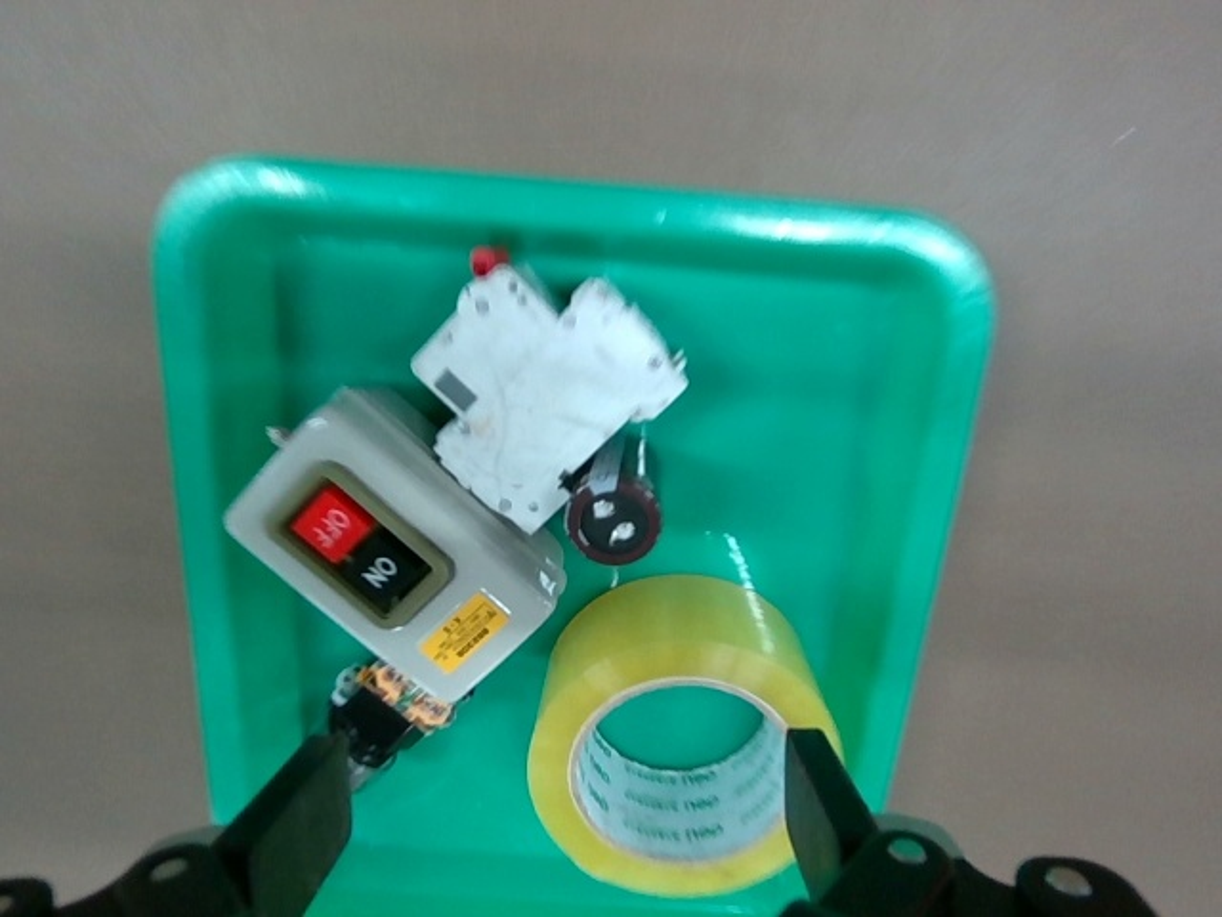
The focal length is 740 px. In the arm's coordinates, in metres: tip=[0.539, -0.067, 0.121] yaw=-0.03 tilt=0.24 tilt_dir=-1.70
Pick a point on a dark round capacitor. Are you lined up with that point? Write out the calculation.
Dark round capacitor: pixel (613, 520)
Where the gripper would land: (597, 524)
Gap right in the picture: about 0.007 m
Gap up in the picture: about 0.022 m
Picture right, in the arm's axes = (cos(yaw), sin(yaw)) = (cos(-0.03), sin(-0.03)) = (1.000, -0.030)
Picture up, in the arm's axes = (-sin(yaw), cos(yaw)) = (0.030, 1.000)
Move = gap right * picture right + gap up * picture up = 0.007 * (1.000, -0.030) + 0.022 * (0.030, 1.000) = (0.008, 0.022) m
Target = tip + move = (0.539, -0.067) + (0.008, 0.022) = (0.547, -0.045) m
Distance to move = sqrt(0.008^2 + 0.022^2) = 0.023 m
Lined up (within 0.02 m)? 0.023 >= 0.02, so no
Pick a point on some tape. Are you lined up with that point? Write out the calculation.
Tape: pixel (663, 831)
Where the gripper would land: (597, 524)
Gap right in the picture: about 0.025 m
Gap up in the picture: about -0.116 m
Picture right, in the arm's axes = (cos(yaw), sin(yaw)) = (cos(-0.03), sin(-0.03)) = (1.000, -0.030)
Picture up, in the arm's axes = (-sin(yaw), cos(yaw)) = (0.030, 1.000)
Move = gap right * picture right + gap up * picture up = 0.025 * (1.000, -0.030) + (-0.116) * (0.030, 1.000) = (0.022, -0.117) m
Target = tip + move = (0.539, -0.067) + (0.022, -0.117) = (0.561, -0.184) m
Distance to move = sqrt(0.022^2 + (-0.117)^2) = 0.119 m
Lined up (within 0.02 m)? 0.119 >= 0.02, so no
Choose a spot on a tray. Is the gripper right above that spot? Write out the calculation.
Tray: pixel (833, 323)
Where the gripper would land: (597, 524)
Gap right in the picture: about 0.084 m
Gap up in the picture: about 0.075 m
Picture right, in the arm's axes = (cos(yaw), sin(yaw)) = (cos(-0.03), sin(-0.03)) = (1.000, -0.030)
Picture up, in the arm's axes = (-sin(yaw), cos(yaw)) = (0.030, 1.000)
Move = gap right * picture right + gap up * picture up = 0.084 * (1.000, -0.030) + 0.075 * (0.030, 1.000) = (0.086, 0.072) m
Target = tip + move = (0.539, -0.067) + (0.086, 0.072) = (0.625, 0.005) m
Distance to move = sqrt(0.086^2 + 0.072^2) = 0.112 m
Lined up (within 0.02 m)? 0.112 >= 0.02, so no
